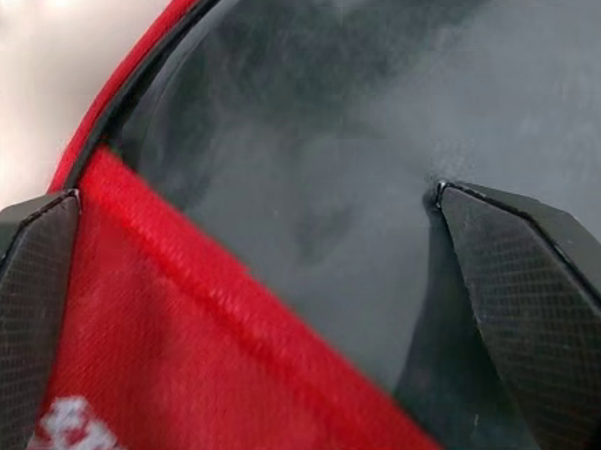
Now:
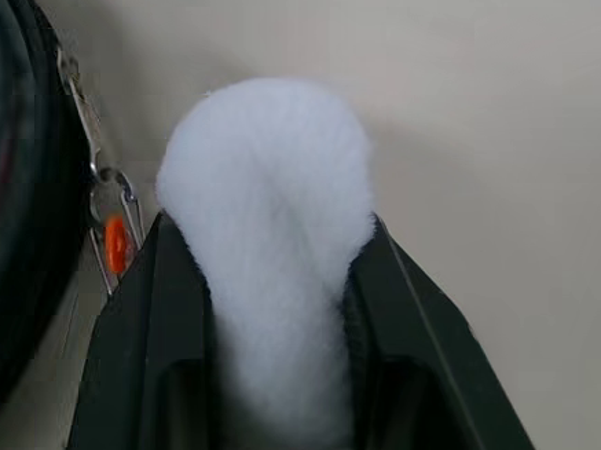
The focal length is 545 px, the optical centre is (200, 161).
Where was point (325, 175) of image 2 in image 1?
out of view
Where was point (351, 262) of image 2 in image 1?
on the gripper
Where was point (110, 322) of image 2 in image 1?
on the gripper
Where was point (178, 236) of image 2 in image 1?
on the gripper
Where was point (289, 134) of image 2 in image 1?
out of view
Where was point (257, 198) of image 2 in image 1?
out of view
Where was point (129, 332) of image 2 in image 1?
on the gripper
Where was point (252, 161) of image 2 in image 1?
out of view
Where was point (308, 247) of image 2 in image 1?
out of view
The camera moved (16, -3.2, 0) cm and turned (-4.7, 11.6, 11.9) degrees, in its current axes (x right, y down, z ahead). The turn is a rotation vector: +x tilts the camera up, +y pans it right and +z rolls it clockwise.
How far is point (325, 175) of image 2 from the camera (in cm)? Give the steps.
In image 1: out of view, so can't triangulate
Depth by eye ≈ 7.0 cm
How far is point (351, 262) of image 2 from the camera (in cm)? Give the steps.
In image 1: it moves with the camera, so can't triangulate
Depth by eye ≈ 6.8 cm
